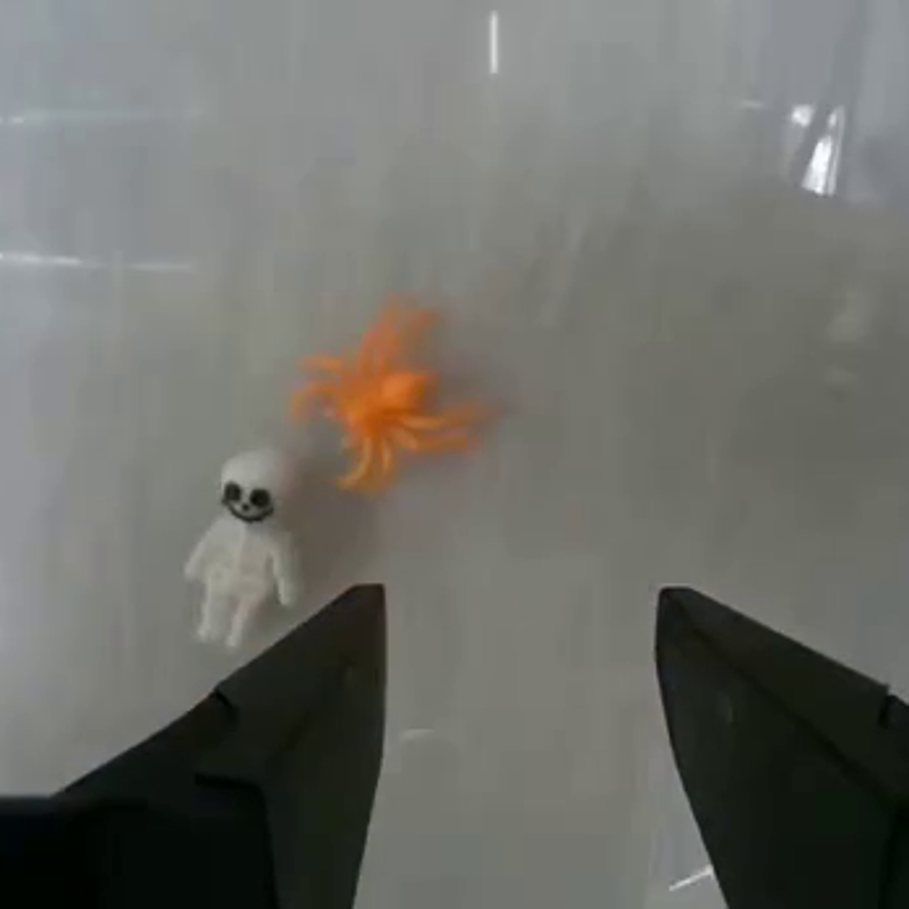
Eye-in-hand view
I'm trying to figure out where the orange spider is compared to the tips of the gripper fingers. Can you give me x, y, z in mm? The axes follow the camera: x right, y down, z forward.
-23, -34, 31
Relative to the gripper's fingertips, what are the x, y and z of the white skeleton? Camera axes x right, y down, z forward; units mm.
-48, -3, 44
